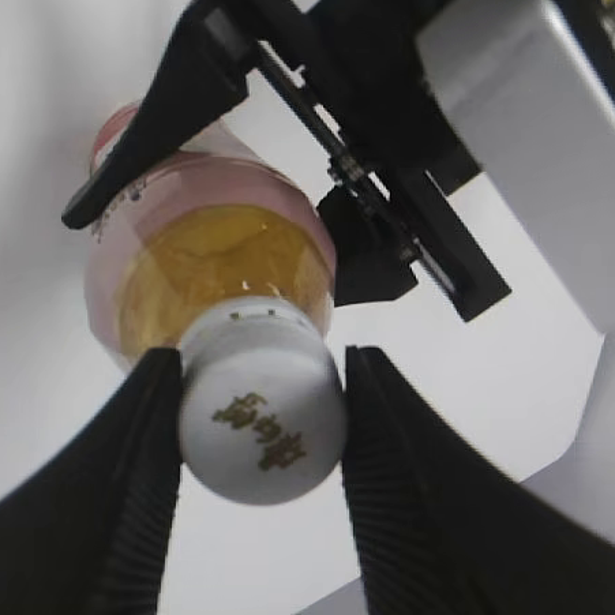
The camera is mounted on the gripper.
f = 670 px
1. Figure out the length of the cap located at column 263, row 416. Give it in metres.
0.037 metres
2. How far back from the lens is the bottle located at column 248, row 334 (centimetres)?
11.3 centimetres
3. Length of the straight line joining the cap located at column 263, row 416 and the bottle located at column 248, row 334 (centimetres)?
1.4 centimetres
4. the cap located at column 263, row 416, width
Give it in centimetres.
2.6 centimetres
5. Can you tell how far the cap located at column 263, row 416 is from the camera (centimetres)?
11.0 centimetres
